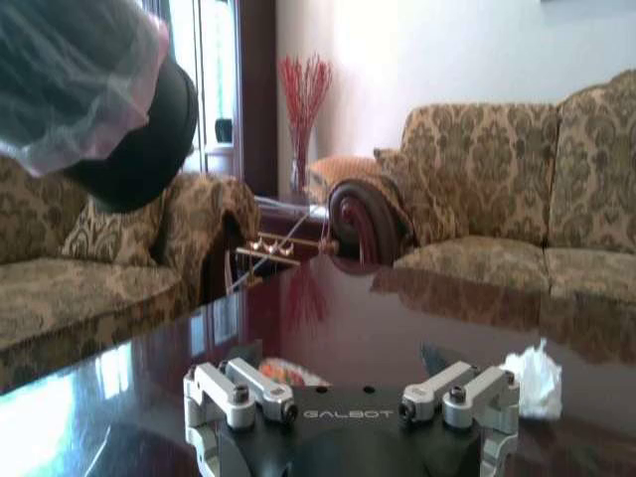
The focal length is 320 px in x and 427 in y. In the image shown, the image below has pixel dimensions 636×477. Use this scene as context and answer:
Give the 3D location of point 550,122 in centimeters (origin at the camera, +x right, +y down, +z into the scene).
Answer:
(106.9, -42.5, 149.4)

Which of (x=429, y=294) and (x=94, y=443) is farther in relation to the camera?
(x=429, y=294)

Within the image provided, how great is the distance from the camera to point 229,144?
8.002 ft

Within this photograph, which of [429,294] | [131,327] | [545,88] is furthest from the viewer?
[545,88]

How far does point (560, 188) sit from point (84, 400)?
5.798 feet

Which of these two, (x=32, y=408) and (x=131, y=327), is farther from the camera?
(x=131, y=327)

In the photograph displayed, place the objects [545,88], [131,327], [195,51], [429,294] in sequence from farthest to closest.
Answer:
[195,51] > [545,88] > [131,327] > [429,294]

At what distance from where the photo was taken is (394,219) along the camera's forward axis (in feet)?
4.357

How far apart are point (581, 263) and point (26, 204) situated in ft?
6.369

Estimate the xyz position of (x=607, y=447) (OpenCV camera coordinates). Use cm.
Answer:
(27.6, 14.7, 30.9)

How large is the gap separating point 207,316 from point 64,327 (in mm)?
408

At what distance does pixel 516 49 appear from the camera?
1.748 meters

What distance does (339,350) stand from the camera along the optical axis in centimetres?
46.9

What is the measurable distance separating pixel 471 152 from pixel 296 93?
4.037 feet

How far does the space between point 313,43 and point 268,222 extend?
126.0cm

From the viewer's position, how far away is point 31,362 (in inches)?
26.30

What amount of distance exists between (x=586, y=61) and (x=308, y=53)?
1697 millimetres

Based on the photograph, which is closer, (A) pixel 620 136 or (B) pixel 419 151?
(A) pixel 620 136

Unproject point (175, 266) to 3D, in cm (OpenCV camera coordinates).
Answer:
(-48.8, 5.7, 107.5)

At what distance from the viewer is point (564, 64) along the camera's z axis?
1647 mm

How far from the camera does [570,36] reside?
1624 mm

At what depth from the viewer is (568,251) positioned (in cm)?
131.8

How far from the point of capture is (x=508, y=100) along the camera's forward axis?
5.879 ft
